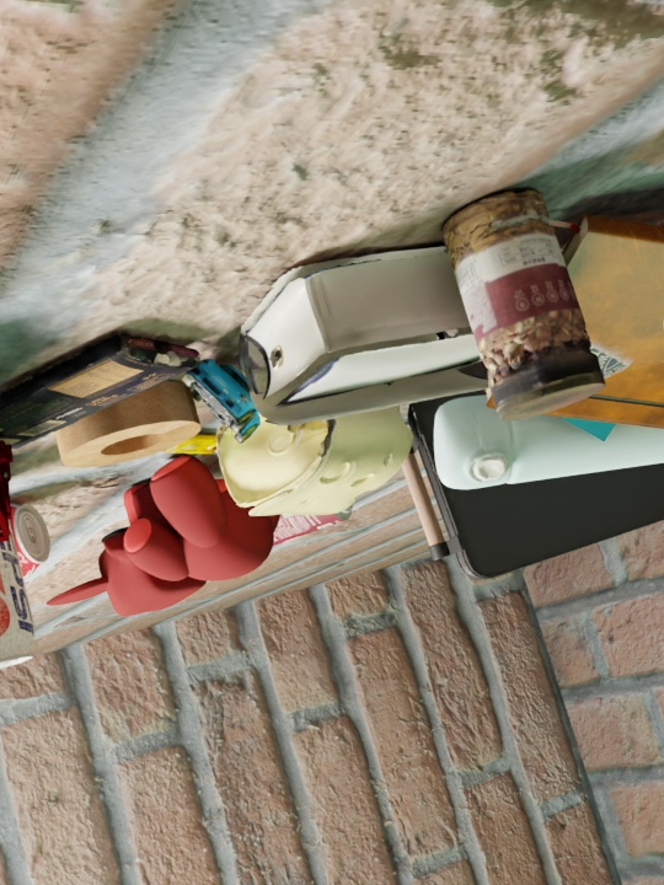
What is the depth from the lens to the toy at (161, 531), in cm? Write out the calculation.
Edges: (48, 603), (277, 516)
Real size across the view: about 22.0 cm
Size in pixels = sqrt((277 - 48)^2 + (603 - 516)^2) = 245 px
Focal length: about 1130 px
Distance = focal length * real size / size in pixels = 1130 * 22.0 / 245 = 101.5 cm
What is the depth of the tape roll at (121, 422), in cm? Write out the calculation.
Edges: (60, 461), (194, 401)
Real size across the view: about 9.7 cm
Size in pixels = sqrt((194 - 60)^2 + (461 - 401)^2) = 147 px
Distance = focal length * real size / size in pixels = 1130 * 9.7 / 147 = 74.6 cm
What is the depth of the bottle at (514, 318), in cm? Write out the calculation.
Edges: (484, 196), (553, 409)
Real size across the view: about 11.5 cm
Size in pixels = sqrt((553 - 484)^2 + (409 - 196)^2) = 224 px
Distance = focal length * real size / size in pixels = 1130 * 11.5 / 224 = 58.0 cm
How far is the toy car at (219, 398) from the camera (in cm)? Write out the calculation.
Edges: (197, 362), (257, 429)
Real size across the view: about 5.6 cm
Size in pixels = sqrt((257 - 197)^2 + (429 - 362)^2) = 90 px
Distance = focal length * real size / size in pixels = 1130 * 5.6 / 90 = 70.3 cm
